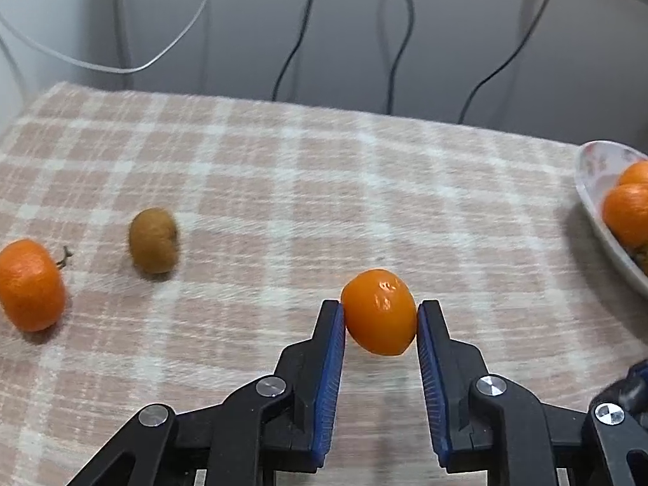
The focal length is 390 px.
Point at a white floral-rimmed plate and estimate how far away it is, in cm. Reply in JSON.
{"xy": [595, 154], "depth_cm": 26.3}
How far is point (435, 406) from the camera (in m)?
0.077
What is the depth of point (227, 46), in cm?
38.8
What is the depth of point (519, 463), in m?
0.055
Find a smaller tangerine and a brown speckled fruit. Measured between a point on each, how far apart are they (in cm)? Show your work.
Smaller tangerine: at (379, 306), depth ≈ 11.5 cm
Brown speckled fruit: at (153, 229), depth ≈ 14.0 cm
Difference in the image plane ≈ 9.5 cm
Depth difference = 14.0 - 11.5 = 2.5 cm
Straight-line distance = sqrt(difference in the image plane^2 + depth difference^2) = sqrt(9.5^2 + 2.5^2) = 9.8 cm
